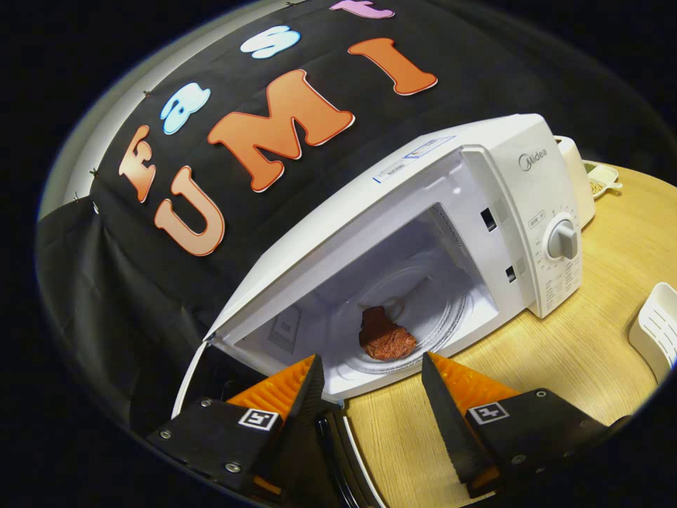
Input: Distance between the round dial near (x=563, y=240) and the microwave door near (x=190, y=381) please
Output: 355 mm
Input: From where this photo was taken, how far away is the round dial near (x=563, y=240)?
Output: 119 mm
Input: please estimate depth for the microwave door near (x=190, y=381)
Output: 148 mm
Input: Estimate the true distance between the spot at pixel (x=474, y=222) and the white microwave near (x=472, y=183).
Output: 36 mm
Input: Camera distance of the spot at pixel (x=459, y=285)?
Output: 285 mm
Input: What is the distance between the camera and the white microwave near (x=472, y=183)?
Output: 134 mm
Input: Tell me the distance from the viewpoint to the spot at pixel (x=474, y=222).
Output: 151 mm
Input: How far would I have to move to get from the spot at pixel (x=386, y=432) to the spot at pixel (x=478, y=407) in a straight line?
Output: 254 mm
